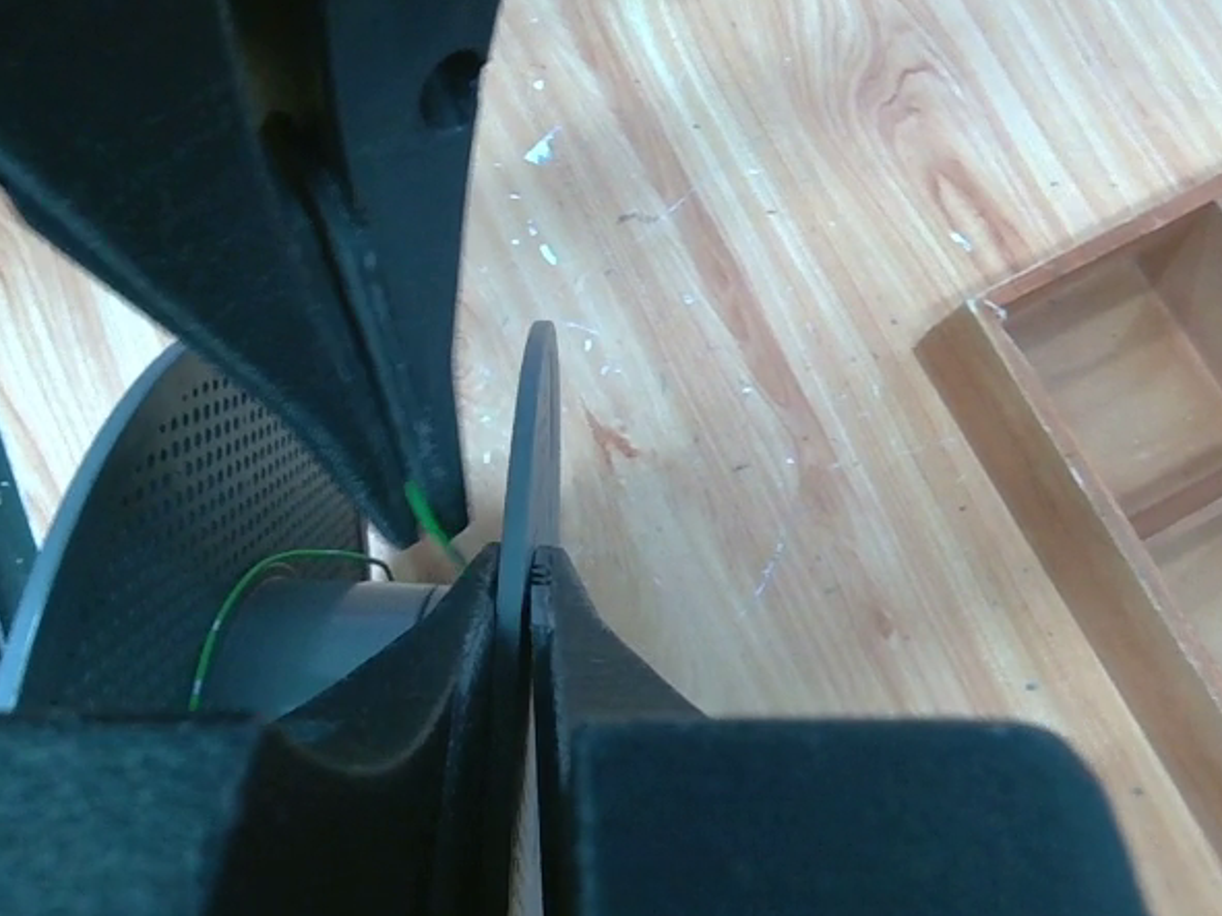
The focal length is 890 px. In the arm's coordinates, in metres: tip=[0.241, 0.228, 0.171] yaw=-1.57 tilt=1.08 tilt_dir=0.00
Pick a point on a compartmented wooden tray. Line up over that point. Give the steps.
Compartmented wooden tray: pixel (1194, 379)
Spot straight below the gripper: (548, 615)
Offset right in the picture ≈ 0.228 m
Offset up in the picture ≈ 0.082 m
Picture right, in the arm's axes = (cos(yaw), sin(yaw)) = (cos(-1.57), sin(-1.57)) = (0.001, -1.000)
Picture up, in the arm's axes = (-sin(yaw), cos(yaw)) = (1.000, 0.001)
Move = offset right × picture right + offset up × picture up = 0.228 × (0.001, -1.000) + 0.082 × (1.000, 0.001) = (0.082, -0.228) m
Target = tip + move = (0.241, 0.228) + (0.082, -0.228) = (0.323, 0.000) m
Length of the move = √(0.082² + (-0.228)²) = 0.242 m
Lined up before moving (within 0.02 m)? 0.242 ≥ 0.02, so no
